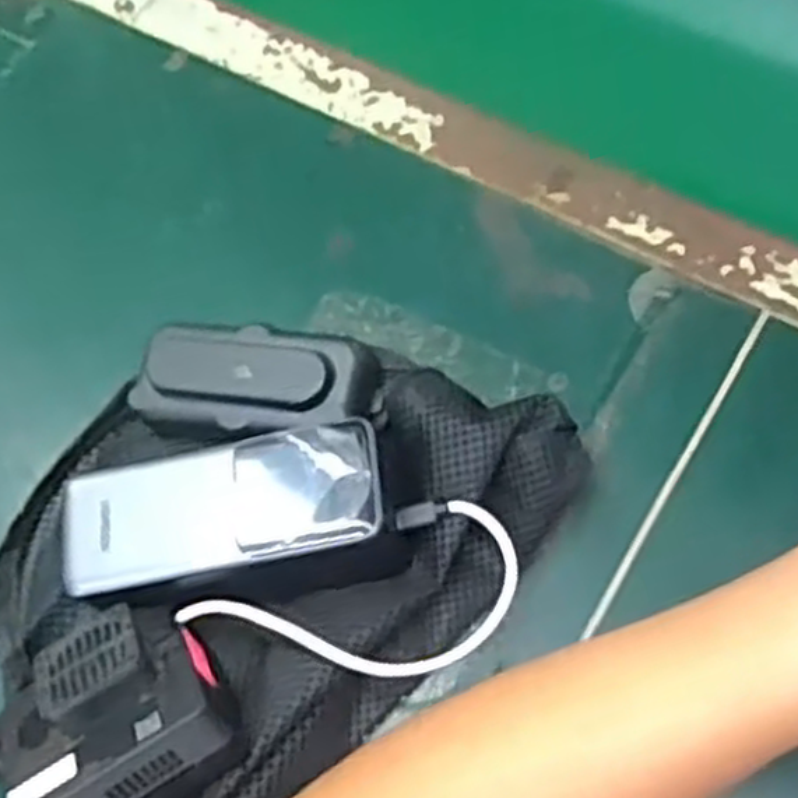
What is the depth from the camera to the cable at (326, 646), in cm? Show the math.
Edges: (180, 623), (460, 499)
Physical size parallel to the image plane ~ 12.1 cm
Apparent size = sqrt((460 - 180)**2 + (623 - 499)**2) = 306 px
Focal length ~ 1050 px
Depth = focal length * physical size / apparent size = 1050 * 12.1 / 306 = 41.5 cm
